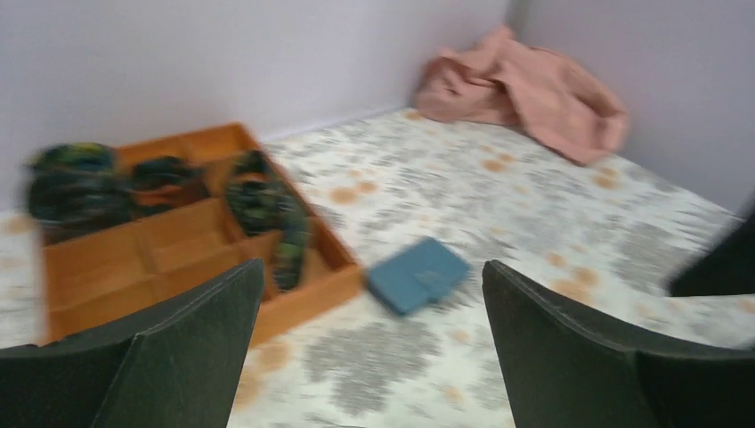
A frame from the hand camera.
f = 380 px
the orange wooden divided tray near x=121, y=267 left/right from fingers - Left by 27.8 cm.
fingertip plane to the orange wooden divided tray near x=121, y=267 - 14.1 cm.
